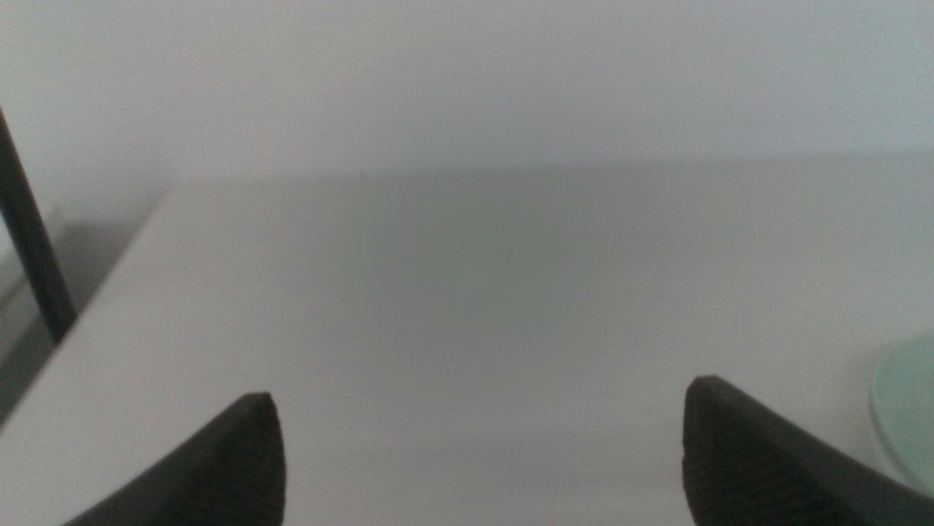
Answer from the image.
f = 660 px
### Determine whether the dark post @ column 60, row 306 is positioned to the right of the gripper in the frame. Yes or no?
No.

### Need depth of the dark post @ column 60, row 306 from the camera.
About 40.6 cm.

